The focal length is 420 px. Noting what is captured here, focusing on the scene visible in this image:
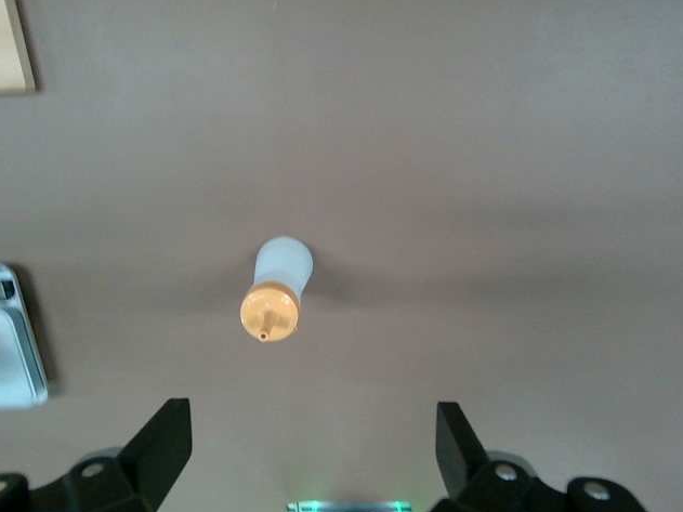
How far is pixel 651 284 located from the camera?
1.750ft

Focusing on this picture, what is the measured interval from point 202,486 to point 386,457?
0.954 feet

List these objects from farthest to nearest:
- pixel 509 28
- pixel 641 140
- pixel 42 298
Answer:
pixel 42 298 → pixel 641 140 → pixel 509 28

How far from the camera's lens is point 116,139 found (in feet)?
1.621

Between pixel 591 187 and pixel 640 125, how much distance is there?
8.4cm

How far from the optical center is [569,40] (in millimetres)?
453

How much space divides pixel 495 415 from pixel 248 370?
35.8 centimetres

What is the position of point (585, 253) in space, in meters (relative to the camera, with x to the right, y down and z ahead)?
(0.308, -0.003, 0.524)

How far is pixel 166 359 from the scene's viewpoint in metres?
0.581

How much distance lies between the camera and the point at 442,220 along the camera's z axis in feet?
1.688

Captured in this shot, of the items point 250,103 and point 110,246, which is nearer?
point 250,103

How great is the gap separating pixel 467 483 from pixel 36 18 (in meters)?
0.598

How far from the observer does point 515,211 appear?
509 millimetres

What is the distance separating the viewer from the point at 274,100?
1.565 feet

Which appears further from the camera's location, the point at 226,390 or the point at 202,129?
the point at 226,390

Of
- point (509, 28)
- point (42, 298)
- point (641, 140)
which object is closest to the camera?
point (509, 28)

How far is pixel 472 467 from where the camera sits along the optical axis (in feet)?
0.369

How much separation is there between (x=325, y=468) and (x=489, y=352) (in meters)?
0.303

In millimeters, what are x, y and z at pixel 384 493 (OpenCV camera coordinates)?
(67, 369, 644)

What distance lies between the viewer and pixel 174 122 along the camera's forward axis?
487 millimetres

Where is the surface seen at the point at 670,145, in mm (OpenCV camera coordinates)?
(385, -129, 483)

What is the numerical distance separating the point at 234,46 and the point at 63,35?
18.9 centimetres

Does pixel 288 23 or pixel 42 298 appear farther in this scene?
pixel 42 298
